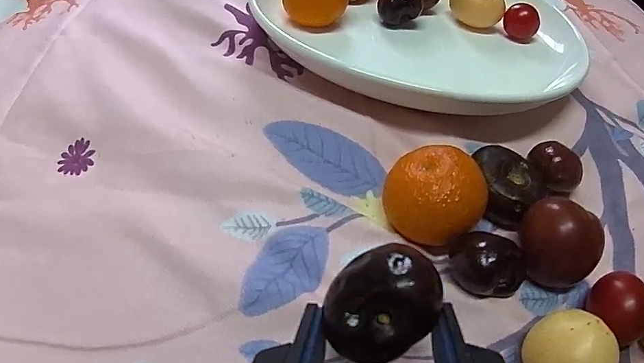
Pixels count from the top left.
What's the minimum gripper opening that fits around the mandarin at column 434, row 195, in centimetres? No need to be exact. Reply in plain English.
Edge to edge, the mandarin at column 434, row 195 spans 5 cm.
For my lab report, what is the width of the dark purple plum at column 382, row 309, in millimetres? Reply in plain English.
For the dark purple plum at column 382, row 309, the width is 35 mm.
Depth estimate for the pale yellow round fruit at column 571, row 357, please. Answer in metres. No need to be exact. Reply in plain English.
The distance between the lens and the pale yellow round fruit at column 571, row 357 is 0.13 m.
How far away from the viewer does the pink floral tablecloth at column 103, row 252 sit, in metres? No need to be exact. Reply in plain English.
Along the camera's viewing axis, the pink floral tablecloth at column 103, row 252 is 0.16 m out.
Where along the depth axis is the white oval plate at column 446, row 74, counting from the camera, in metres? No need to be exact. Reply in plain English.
From the viewpoint of this photo, the white oval plate at column 446, row 74 is 0.27 m away.
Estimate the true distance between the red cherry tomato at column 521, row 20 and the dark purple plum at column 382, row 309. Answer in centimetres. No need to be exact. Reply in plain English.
The straight-line distance between the red cherry tomato at column 521, row 20 and the dark purple plum at column 382, row 309 is 29 cm.
